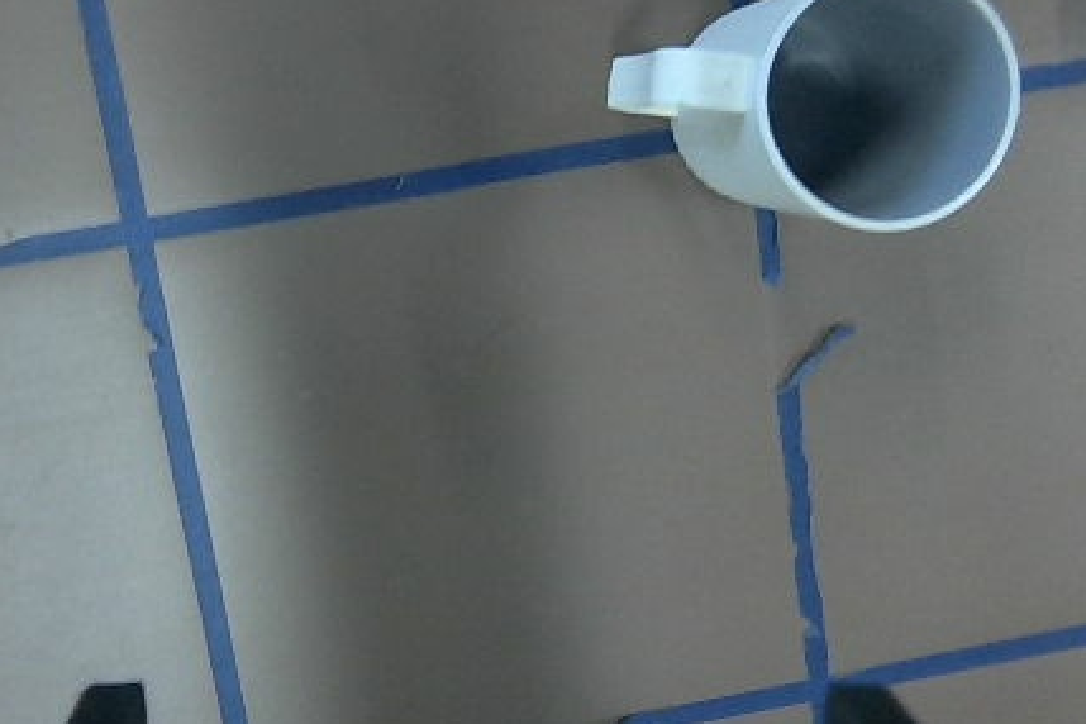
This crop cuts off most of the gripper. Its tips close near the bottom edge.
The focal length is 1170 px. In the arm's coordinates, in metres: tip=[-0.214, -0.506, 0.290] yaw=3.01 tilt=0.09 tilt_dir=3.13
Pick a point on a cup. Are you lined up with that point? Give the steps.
Cup: pixel (854, 97)
Where the gripper would land: (357, 370)
Error right in the image ≈ 0.191 m
Error up in the image ≈ 0.100 m
Image right, in the arm's axes = (cos(yaw), sin(yaw)) = (cos(3.01), sin(3.01)) = (-0.991, 0.131)
Image up, in the arm's axes = (-sin(yaw), cos(yaw)) = (-0.131, -0.991)
Move = error right × image right + error up × image up = 0.191 × (-0.991, 0.131) + 0.100 × (-0.131, -0.991) = (-0.202, -0.074) m
Target = tip + move = (-0.214, -0.506) + (-0.202, -0.074) = (-0.416, -0.580) m
Length of the move = √((-0.202)² + (-0.074)²) = 0.215 m
Lined up (within 0.02 m)? 0.215 ≥ 0.02, so no
